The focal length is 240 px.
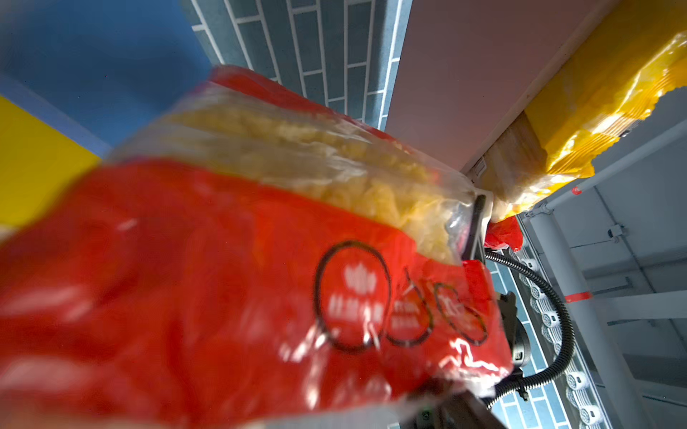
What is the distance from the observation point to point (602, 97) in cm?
12.3

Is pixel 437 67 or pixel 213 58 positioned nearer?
pixel 437 67

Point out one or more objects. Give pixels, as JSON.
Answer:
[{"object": "bag", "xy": [260, 260]}]

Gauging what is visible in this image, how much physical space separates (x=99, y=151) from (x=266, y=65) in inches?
13.91

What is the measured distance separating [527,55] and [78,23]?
25.8 cm

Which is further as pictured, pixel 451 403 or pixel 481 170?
pixel 481 170

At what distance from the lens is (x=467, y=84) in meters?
0.212

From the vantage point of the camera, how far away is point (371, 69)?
17.60 inches

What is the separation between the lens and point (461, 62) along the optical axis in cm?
21.4

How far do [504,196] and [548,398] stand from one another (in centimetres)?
80.5

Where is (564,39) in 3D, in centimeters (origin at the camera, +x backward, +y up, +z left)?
(-12.8, 9.7, -12.2)

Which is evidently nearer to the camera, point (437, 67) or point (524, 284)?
point (437, 67)

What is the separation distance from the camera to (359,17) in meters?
0.366

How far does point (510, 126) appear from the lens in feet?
0.611

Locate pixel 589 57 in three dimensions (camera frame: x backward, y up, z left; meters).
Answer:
(-0.127, 0.087, -0.134)

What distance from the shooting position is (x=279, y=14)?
34.6cm

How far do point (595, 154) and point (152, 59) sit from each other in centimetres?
31.2

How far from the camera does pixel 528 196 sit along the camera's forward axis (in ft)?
0.610
